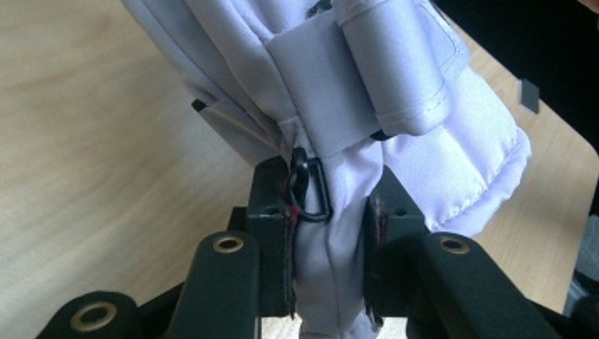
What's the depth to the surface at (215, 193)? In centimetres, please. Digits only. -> 20.0
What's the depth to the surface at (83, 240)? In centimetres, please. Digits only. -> 16.3
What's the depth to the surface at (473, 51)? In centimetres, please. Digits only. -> 38.3
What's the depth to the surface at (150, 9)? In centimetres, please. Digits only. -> 8.9
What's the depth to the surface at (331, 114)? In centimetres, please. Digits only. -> 8.1
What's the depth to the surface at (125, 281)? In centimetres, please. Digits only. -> 16.1
